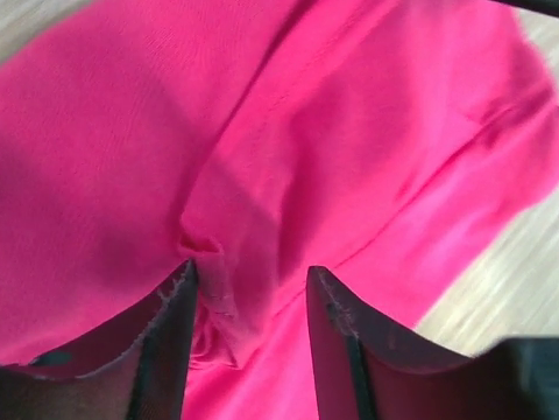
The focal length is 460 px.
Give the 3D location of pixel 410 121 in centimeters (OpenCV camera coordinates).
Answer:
(4.9, -3.3, 17.1)

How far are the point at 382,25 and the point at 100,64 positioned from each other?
0.097 meters

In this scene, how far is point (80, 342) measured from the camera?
0.083 metres

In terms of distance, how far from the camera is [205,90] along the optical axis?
149 millimetres

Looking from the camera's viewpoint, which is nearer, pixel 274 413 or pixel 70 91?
pixel 70 91

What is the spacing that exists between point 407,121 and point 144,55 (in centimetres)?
9.5

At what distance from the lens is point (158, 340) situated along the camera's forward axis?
3.42 inches

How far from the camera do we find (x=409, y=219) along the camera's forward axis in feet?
0.718

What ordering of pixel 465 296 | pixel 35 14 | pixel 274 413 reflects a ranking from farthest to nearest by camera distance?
pixel 465 296
pixel 274 413
pixel 35 14

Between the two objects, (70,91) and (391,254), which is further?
(391,254)

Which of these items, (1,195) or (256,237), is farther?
(256,237)

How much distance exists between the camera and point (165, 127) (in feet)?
0.477

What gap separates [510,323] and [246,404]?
202 millimetres

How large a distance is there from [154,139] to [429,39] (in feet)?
0.352

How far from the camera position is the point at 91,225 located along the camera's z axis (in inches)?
5.50

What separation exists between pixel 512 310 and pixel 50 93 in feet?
0.975

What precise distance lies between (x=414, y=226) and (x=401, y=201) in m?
0.035

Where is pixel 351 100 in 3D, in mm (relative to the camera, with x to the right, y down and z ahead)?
(26, -39, 167)

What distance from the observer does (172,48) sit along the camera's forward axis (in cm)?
13.9

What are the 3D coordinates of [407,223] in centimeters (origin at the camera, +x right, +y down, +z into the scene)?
(6.0, 0.6, 21.9)

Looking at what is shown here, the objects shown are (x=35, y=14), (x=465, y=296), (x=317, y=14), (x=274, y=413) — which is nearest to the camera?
(x=35, y=14)

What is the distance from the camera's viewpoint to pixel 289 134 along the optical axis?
0.166 meters

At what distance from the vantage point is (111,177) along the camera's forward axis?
14.0cm
